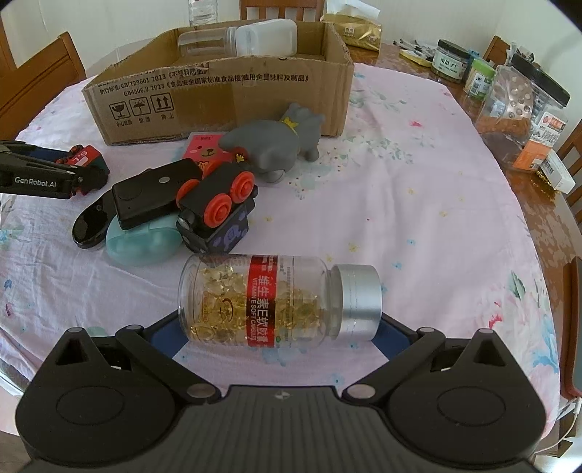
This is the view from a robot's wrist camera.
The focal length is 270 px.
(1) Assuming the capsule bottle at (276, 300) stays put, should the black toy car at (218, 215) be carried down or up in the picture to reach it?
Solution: down
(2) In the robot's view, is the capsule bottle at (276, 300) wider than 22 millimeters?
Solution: yes
